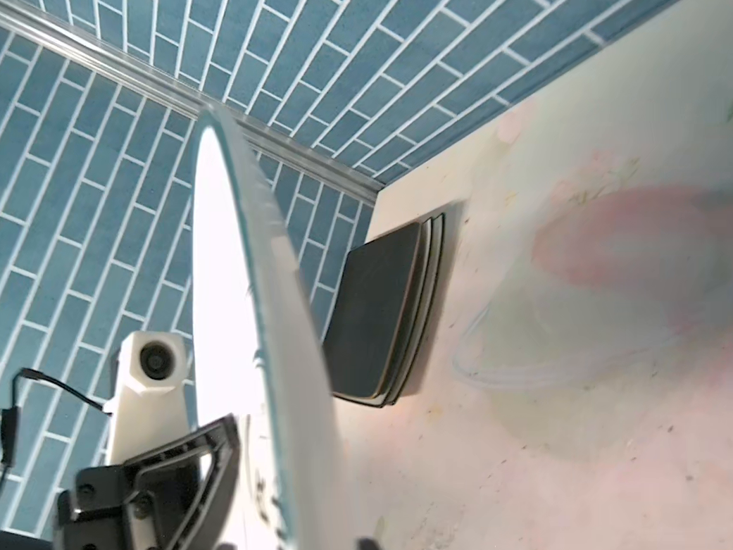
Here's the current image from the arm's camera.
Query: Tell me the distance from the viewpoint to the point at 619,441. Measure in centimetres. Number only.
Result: 33.4
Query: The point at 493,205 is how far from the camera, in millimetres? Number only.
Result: 545
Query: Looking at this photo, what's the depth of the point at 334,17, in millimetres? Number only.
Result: 559
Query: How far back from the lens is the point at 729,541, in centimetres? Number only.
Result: 26.8
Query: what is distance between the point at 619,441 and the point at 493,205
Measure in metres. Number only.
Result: 0.271
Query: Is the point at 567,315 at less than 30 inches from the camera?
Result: yep
